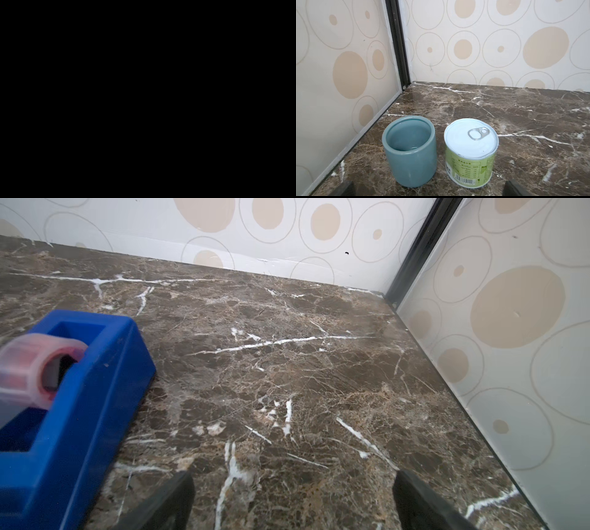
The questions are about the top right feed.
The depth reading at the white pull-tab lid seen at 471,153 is 19.1 centimetres.
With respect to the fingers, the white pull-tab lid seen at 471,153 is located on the right.
